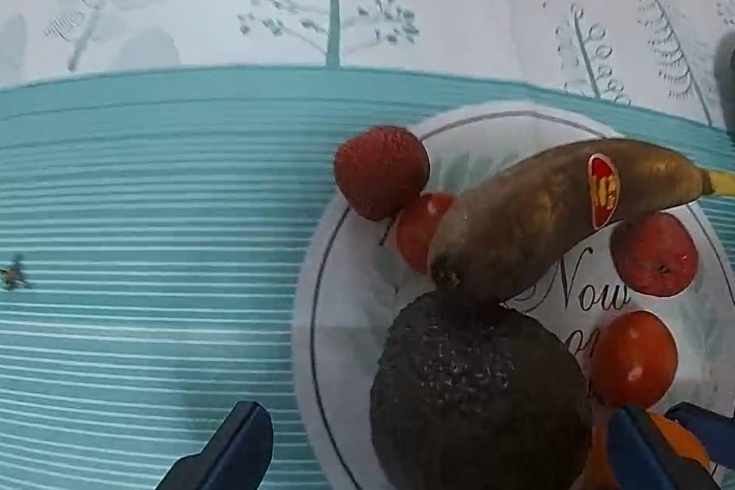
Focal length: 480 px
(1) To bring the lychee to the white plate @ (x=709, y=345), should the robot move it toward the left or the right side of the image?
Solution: right
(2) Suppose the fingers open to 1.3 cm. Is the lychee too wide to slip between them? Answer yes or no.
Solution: yes
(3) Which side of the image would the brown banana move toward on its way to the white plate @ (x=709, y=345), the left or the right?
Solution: right
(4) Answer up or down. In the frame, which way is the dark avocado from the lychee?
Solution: down
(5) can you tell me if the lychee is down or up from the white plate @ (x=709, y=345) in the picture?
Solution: up
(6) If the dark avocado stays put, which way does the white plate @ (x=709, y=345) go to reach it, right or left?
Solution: left
